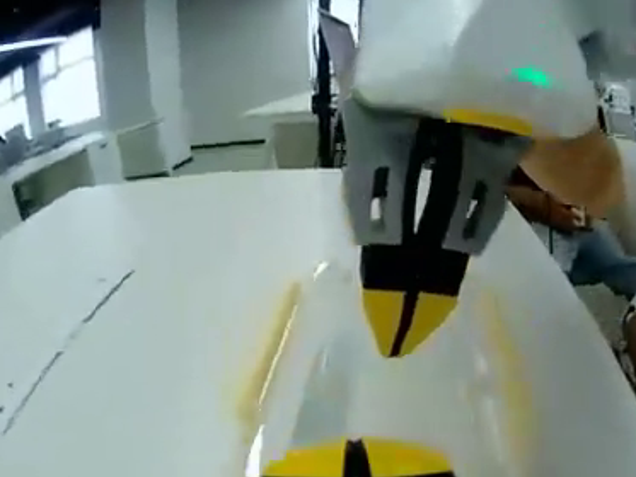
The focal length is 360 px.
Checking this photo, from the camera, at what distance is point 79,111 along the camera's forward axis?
4.062m

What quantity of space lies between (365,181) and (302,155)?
211.2 centimetres

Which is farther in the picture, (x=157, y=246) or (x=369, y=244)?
(x=157, y=246)

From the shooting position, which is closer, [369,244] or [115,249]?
[369,244]

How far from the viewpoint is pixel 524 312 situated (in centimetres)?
31.2

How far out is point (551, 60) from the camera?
6.7cm

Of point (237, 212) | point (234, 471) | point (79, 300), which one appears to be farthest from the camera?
point (237, 212)

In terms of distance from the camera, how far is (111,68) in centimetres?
343.4

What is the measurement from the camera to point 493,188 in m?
0.141

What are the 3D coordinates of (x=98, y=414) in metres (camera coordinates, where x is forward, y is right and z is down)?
(0.239, -0.193, 0.144)

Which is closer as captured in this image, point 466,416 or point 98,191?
point 466,416

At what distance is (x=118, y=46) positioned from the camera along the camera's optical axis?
10.897 feet

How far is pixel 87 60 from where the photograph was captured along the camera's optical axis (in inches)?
149.20

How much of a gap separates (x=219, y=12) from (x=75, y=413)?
16.928ft

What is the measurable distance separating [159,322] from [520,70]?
374 millimetres

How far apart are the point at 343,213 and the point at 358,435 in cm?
37.6

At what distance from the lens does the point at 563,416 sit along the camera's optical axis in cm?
20.0

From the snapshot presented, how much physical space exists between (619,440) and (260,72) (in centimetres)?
487.7

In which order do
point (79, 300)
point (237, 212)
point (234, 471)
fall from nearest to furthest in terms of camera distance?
point (234, 471) → point (79, 300) → point (237, 212)

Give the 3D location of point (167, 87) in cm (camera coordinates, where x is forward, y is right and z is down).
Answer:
(378.7, -181.3, -182.6)

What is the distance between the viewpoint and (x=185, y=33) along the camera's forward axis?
4.225 metres

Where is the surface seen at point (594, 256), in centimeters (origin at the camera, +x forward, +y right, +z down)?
(77.7, 75.5, 3.2)

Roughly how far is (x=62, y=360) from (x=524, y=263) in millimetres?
547
